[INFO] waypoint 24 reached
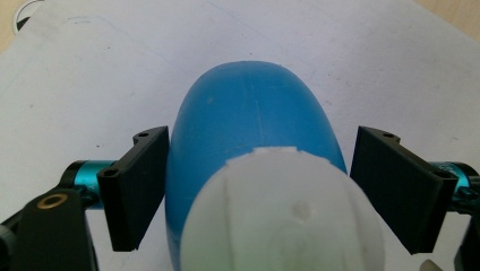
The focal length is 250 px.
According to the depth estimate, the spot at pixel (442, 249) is 23 centimetres from the camera.
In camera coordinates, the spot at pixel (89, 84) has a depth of 23 centimetres.
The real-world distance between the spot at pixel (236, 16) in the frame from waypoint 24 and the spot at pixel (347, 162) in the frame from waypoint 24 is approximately 18 centimetres.
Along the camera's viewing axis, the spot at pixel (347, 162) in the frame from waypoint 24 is 23 centimetres out.
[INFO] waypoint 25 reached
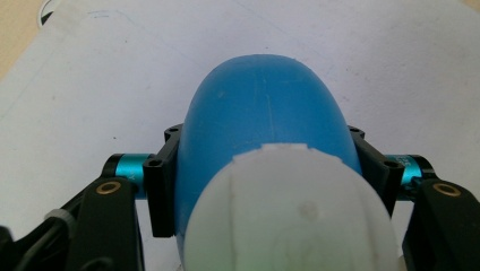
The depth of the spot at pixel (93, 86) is 23 centimetres.
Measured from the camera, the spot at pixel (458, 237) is 6 centimetres away.
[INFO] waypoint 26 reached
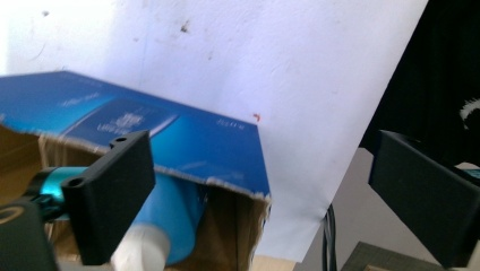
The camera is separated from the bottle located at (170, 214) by 17 centimetres.
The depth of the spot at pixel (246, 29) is 28 centimetres.
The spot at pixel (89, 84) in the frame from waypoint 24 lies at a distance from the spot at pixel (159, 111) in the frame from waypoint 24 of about 7 centimetres.
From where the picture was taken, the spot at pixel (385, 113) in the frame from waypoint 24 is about 24 centimetres away.
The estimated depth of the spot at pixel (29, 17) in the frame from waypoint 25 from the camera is 26 centimetres.
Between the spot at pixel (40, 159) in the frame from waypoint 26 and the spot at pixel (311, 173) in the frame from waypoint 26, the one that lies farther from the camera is the spot at pixel (311, 173) in the frame from waypoint 26.
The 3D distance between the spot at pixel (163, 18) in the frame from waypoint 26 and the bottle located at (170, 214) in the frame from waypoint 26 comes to 22 centimetres.
